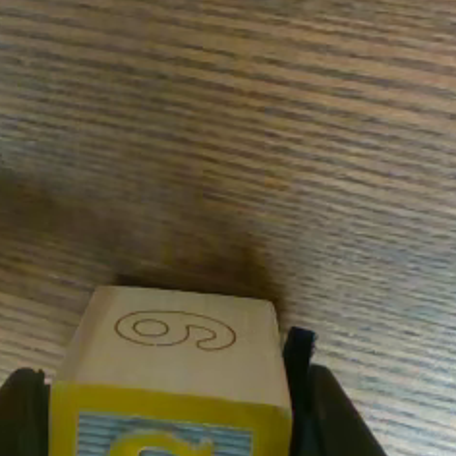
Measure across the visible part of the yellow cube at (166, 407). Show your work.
True span ≈ 2.9 cm
Edge pixels: (51, 407), (290, 407)
Span in the image = 290 - 51 = 239 px
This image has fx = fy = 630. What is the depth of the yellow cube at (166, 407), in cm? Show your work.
Distance from the camera = focal length · true span / span in the image = 630 · 2.9 / 239 = 7.6 cm
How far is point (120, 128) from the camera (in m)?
0.103
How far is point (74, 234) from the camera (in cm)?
10.9
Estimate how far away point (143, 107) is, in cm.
10.1
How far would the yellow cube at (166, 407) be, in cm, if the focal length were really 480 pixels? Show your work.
Distance from the camera = focal length · true span / span in the image = 480 · 2.9 / 239 = 5.8 cm
